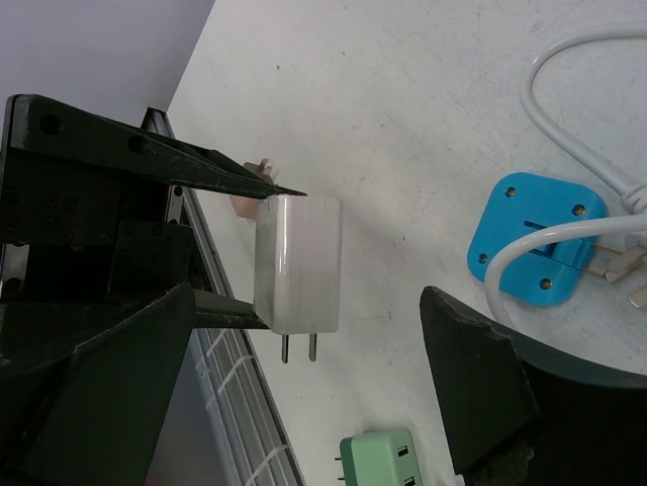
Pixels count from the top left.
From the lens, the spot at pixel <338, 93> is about 36 centimeters away.
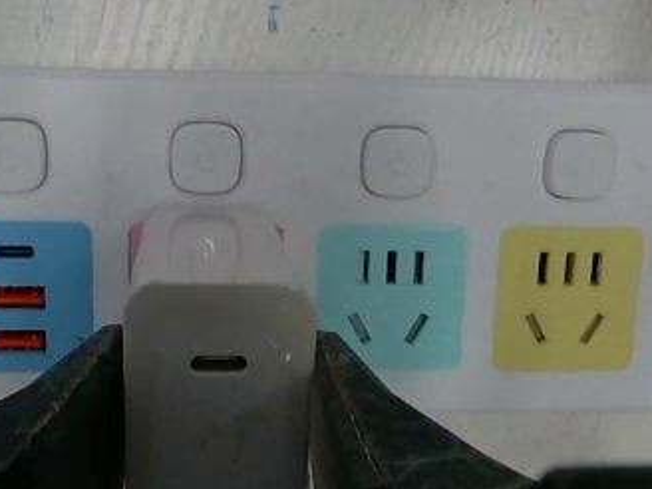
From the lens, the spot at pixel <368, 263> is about 18 centimeters away.
